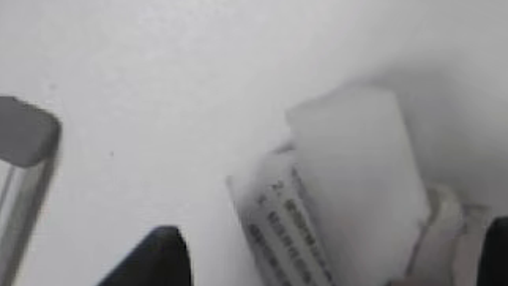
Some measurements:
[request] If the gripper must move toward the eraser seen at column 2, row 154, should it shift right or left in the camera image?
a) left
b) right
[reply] a) left
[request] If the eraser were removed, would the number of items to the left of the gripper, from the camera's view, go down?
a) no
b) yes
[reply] b) yes
